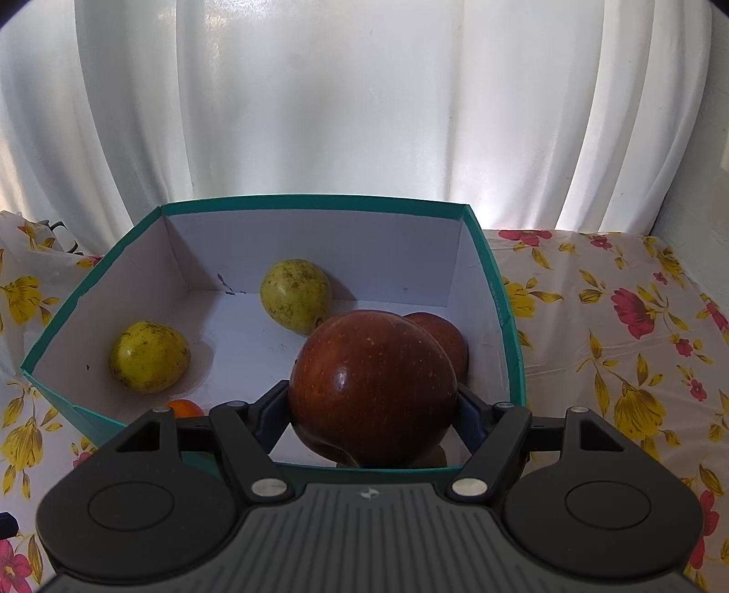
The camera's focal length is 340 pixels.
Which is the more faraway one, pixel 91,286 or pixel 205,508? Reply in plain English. Looking at pixel 91,286 and pixel 205,508, the one further back is pixel 91,286.
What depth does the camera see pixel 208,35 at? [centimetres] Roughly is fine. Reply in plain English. Pixel 208,35 lies at roughly 23 centimetres from the camera.
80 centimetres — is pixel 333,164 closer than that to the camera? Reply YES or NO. YES.
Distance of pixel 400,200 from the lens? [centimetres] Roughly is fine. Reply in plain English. From the lens, pixel 400,200 is about 26 centimetres away.
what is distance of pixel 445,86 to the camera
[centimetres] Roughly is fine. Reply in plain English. In this image, the depth of pixel 445,86 is roughly 31 centimetres.
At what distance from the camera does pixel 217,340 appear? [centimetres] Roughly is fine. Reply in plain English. The camera is separated from pixel 217,340 by 29 centimetres.
